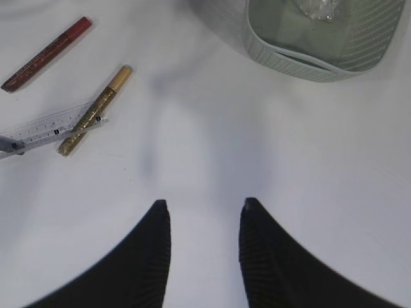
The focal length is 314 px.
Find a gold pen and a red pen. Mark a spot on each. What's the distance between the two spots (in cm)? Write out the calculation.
Gold pen: at (95, 109), depth ≈ 37.7 cm
Red pen: at (47, 54), depth ≈ 38.3 cm
Difference in the image plane ≈ 8.9 cm
Depth difference = 38.3 − 37.7 = 0.6 cm
Straight-line distance = √(difference in the image plane² + depth difference²) = √(8.9² + 0.6²) = 8.9 cm
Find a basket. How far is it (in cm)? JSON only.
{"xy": [308, 58], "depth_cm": 30.6}
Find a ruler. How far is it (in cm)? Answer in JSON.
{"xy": [48, 128], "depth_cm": 38.2}
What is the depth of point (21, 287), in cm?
37.0
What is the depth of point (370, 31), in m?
0.362
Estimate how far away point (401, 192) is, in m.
0.395
